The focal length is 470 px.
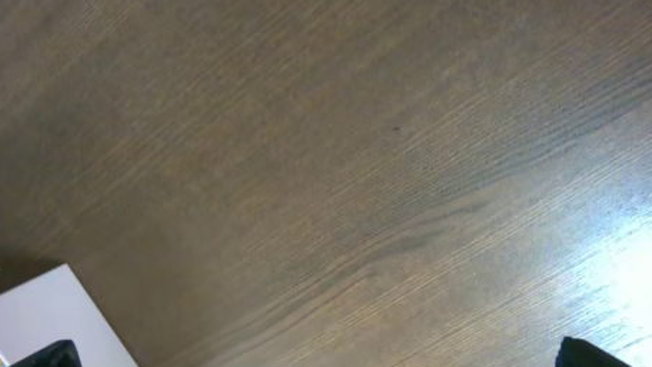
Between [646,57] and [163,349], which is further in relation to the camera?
[163,349]

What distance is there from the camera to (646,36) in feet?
1.050

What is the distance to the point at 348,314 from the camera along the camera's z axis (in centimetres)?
36.9

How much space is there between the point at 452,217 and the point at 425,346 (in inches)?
4.17

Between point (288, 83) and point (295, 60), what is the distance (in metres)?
0.017

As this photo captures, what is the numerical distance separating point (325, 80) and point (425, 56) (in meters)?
0.073

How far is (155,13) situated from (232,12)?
61 mm

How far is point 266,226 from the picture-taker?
0.365 meters

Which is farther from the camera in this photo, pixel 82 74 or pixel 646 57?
pixel 82 74

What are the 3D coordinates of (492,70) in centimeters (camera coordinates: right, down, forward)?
(11.7, -7.9, 33.3)

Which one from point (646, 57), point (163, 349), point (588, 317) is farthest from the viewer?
point (163, 349)

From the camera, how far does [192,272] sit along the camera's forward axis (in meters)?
0.378

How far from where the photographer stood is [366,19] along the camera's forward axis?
336 millimetres

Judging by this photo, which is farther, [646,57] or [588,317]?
[588,317]

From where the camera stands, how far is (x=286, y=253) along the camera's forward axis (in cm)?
36.7

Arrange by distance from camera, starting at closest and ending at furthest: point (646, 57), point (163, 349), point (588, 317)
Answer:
point (646, 57)
point (588, 317)
point (163, 349)

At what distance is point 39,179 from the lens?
38.0cm

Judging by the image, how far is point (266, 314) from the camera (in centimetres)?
37.6

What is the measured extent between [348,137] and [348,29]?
78mm

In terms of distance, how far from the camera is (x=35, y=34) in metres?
0.362

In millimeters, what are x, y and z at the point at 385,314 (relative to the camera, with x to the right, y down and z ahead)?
(47, 104, 366)

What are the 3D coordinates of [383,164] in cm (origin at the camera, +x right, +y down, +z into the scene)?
(4.3, -1.4, 34.9)

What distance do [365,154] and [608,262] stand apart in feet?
0.636
